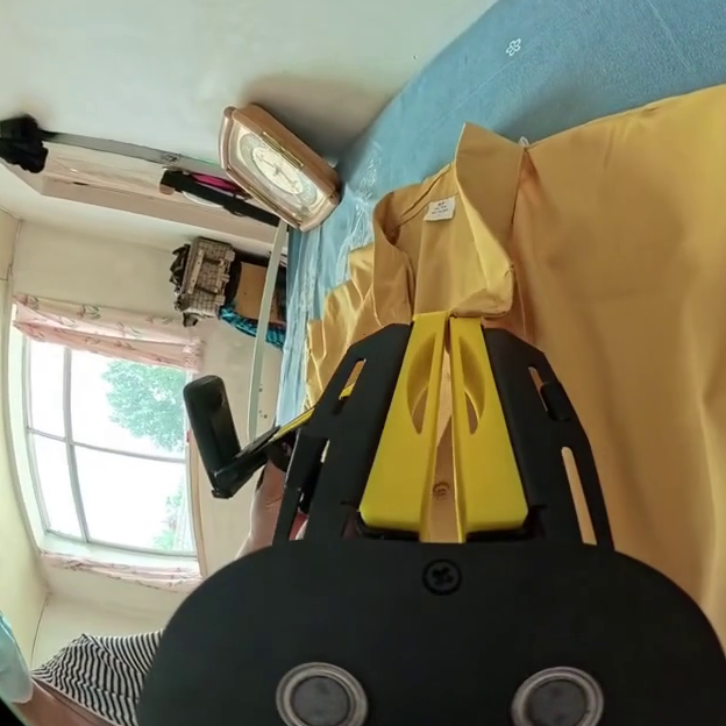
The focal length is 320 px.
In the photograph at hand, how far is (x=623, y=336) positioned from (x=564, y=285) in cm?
5.6

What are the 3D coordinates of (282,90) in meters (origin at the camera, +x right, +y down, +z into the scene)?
(-0.231, -0.621, 0.597)

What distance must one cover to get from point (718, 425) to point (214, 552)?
14.596ft

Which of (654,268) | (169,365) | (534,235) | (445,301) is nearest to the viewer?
(654,268)

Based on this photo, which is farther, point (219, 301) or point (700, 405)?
point (219, 301)

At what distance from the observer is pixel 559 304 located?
0.619 feet

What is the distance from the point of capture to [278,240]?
1.17 metres

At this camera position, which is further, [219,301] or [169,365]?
[169,365]

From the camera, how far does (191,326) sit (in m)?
2.73

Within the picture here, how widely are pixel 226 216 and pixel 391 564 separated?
2357 mm

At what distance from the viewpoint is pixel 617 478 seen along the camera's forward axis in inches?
5.74

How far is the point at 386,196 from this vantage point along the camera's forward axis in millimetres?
422

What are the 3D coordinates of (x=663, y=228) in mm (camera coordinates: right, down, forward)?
(160, -71, 114)

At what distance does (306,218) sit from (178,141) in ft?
1.83

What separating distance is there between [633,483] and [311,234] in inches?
42.85

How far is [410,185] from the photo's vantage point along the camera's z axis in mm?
395

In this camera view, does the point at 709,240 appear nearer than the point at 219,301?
Yes

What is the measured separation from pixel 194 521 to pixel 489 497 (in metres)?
4.24

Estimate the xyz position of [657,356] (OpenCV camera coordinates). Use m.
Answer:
(0.155, 0.001, 0.125)

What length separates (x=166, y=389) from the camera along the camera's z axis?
3195mm

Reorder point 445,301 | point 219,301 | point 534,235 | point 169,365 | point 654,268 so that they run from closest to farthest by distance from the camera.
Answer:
point 654,268
point 534,235
point 445,301
point 219,301
point 169,365

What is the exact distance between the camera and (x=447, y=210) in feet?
1.09

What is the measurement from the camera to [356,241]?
0.63 meters
